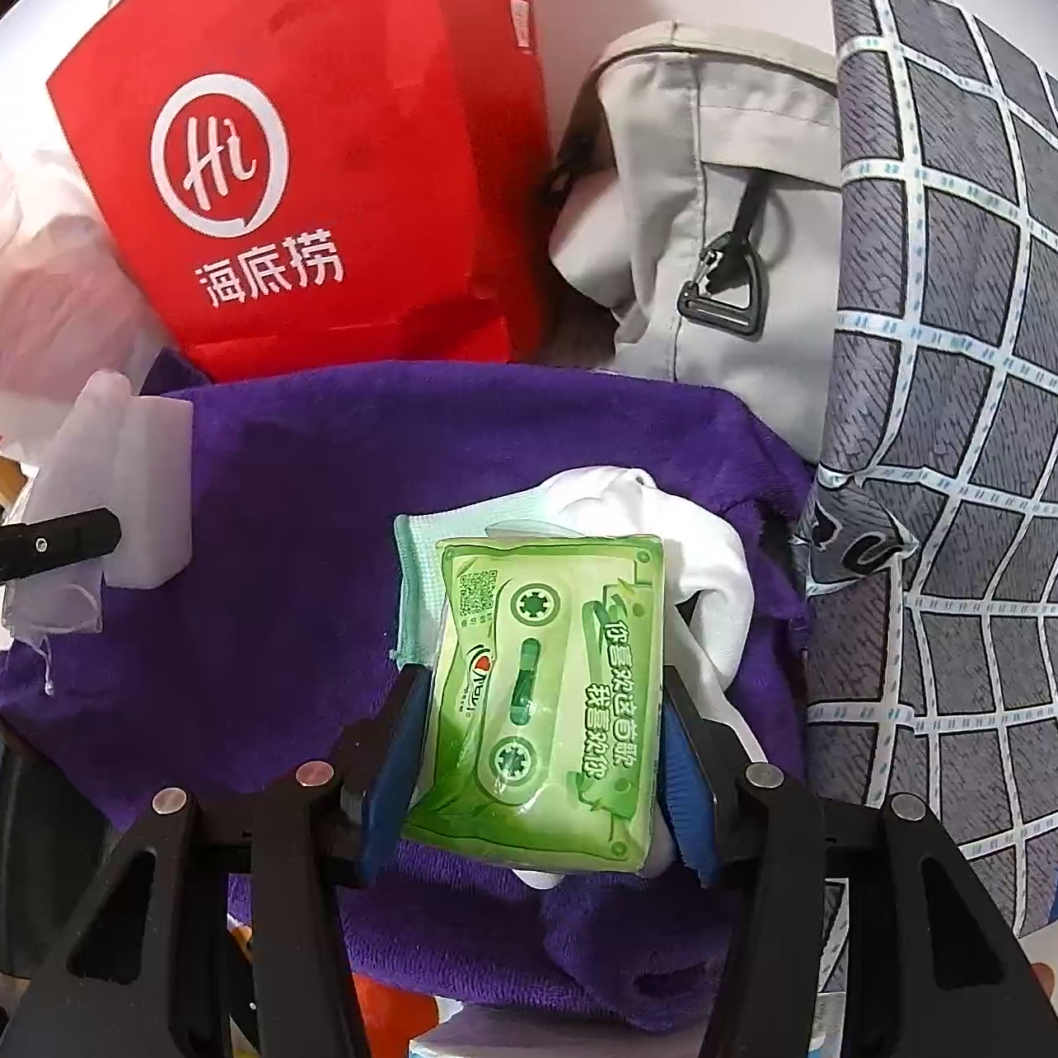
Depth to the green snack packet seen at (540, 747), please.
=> It's 10 centimeters away.
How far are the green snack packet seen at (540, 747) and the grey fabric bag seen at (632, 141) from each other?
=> It's about 20 centimeters.
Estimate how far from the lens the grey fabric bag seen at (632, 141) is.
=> It's roughly 14 centimeters from the lens.
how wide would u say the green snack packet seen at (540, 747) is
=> roughly 5 centimeters
